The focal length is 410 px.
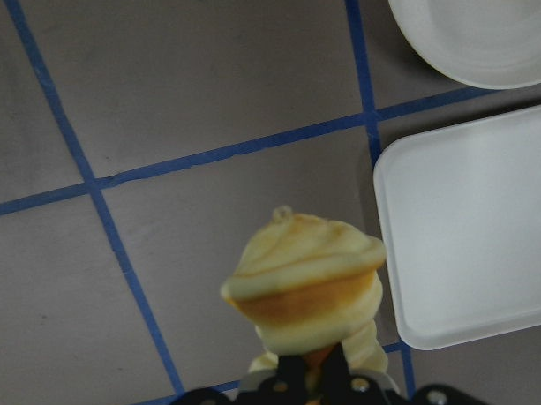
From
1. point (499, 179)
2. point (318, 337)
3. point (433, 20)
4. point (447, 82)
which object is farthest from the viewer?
point (499, 179)

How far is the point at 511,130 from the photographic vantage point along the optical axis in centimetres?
34.3

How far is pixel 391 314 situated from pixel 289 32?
0.279 meters

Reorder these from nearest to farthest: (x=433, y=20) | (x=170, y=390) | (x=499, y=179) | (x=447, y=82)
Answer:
(x=433, y=20), (x=447, y=82), (x=499, y=179), (x=170, y=390)

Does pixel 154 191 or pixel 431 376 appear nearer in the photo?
pixel 154 191

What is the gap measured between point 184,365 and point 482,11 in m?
0.411

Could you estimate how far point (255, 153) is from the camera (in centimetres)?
34.2

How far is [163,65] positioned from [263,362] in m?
0.250

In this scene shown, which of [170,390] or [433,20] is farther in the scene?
[170,390]

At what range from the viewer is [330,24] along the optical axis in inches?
12.18

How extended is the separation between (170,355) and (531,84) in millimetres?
397

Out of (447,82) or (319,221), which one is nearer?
(319,221)

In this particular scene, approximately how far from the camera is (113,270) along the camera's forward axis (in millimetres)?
374

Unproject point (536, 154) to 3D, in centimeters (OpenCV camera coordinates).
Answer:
(23.1, -4.1, 35.2)

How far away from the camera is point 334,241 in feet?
0.437

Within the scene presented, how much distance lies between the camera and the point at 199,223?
0.361 metres

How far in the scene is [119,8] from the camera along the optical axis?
29.9 centimetres

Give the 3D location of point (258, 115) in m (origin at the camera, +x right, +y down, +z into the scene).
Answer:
(-0.010, -0.070, 0.331)

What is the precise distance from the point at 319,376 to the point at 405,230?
0.863 feet

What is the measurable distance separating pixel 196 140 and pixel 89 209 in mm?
110

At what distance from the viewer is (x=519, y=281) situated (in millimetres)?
396

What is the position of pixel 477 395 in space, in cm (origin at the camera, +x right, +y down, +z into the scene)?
(23.1, 21.5, 45.0)

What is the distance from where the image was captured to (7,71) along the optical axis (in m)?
0.310
